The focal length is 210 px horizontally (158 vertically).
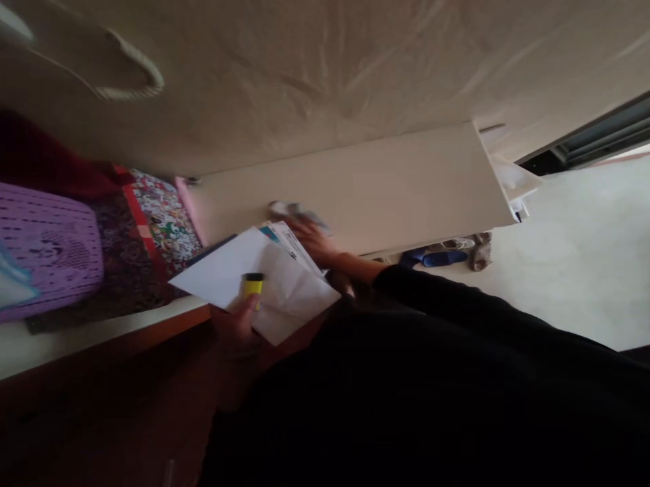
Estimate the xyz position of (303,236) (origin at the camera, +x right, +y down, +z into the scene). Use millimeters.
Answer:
(-42, -17, 429)

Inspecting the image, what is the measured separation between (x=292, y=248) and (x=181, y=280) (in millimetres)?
164

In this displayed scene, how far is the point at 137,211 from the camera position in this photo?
13.93 inches

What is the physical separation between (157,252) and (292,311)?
25.7 centimetres

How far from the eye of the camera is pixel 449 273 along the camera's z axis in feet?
4.354

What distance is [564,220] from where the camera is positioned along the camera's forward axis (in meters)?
1.516

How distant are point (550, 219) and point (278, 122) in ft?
7.005

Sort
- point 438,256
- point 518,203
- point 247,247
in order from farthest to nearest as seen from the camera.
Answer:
point 438,256 → point 518,203 → point 247,247

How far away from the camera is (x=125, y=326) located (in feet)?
1.572

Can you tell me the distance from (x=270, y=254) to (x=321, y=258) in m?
0.112

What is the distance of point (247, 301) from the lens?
326 mm

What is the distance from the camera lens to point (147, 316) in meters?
0.502

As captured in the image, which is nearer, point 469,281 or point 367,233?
point 367,233

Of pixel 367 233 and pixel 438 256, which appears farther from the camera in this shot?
pixel 438 256

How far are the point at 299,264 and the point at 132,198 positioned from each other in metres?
0.304

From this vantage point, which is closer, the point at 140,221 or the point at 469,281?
the point at 140,221

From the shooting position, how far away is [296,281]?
13.47 inches

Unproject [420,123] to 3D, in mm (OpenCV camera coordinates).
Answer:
(202, -335, 440)

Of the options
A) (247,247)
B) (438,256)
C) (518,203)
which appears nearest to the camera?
(247,247)

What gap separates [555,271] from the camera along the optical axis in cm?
159.4

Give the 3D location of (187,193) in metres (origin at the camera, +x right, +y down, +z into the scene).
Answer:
(-0.299, -0.144, 0.479)

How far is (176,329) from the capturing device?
608 millimetres

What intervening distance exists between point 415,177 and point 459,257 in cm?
100.0
